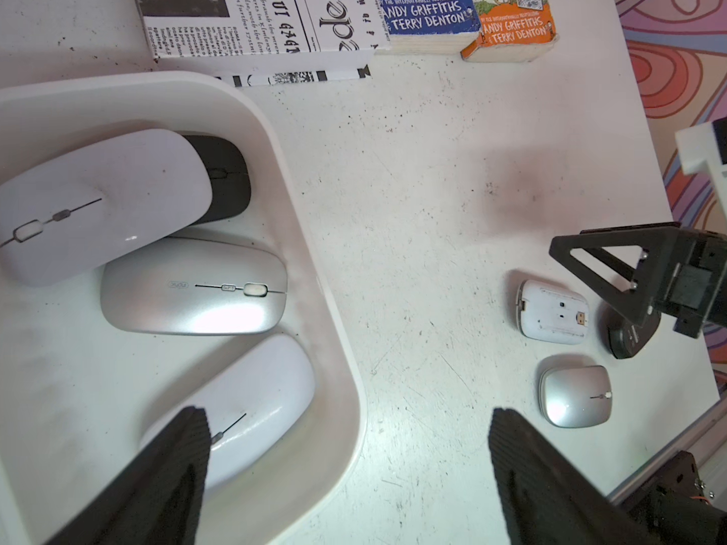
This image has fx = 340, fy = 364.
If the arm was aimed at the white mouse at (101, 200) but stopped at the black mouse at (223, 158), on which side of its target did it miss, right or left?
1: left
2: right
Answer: 2
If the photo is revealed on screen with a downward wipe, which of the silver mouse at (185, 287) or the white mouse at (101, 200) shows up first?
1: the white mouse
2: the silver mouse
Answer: 1
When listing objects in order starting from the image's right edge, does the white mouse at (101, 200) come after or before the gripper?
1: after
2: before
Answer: 1
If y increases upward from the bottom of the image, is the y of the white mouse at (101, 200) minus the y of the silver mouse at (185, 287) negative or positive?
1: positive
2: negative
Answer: 1
